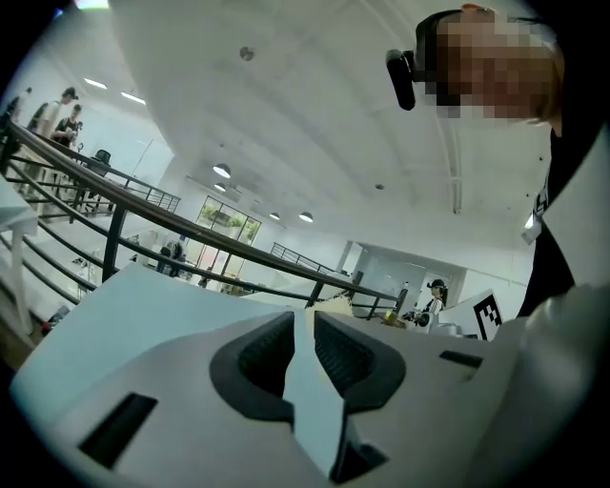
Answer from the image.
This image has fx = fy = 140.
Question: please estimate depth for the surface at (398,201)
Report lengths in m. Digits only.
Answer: 3.7

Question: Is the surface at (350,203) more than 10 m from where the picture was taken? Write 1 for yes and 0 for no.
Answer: 0

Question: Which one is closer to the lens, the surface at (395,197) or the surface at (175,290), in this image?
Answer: surface at (175,290)

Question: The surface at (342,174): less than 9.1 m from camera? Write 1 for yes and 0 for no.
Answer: 1

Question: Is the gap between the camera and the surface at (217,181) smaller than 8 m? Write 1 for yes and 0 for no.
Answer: 1

